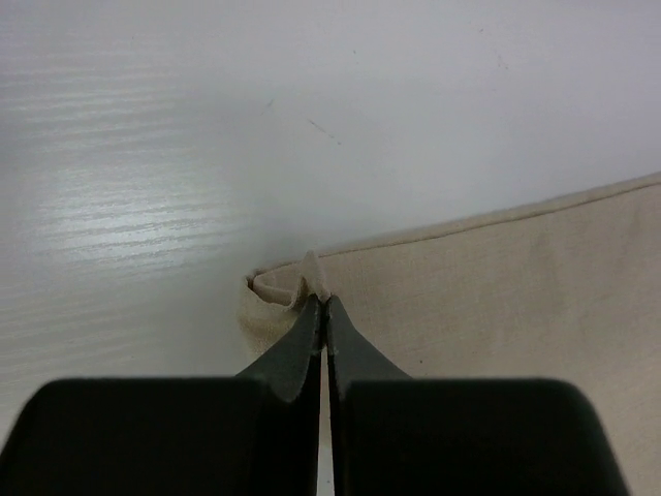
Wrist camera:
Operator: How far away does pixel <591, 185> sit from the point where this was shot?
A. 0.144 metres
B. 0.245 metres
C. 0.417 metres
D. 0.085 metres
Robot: B
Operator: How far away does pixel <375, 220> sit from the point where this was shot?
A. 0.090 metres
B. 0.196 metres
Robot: B
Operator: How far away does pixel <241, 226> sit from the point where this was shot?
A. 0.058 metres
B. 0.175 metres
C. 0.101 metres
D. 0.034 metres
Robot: B
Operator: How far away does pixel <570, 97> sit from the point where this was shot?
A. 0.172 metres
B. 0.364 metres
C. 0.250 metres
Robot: C
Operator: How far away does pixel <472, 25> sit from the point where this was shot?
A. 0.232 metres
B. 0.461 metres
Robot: A
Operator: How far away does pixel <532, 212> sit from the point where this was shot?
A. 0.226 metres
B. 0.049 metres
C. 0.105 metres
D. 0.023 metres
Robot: A
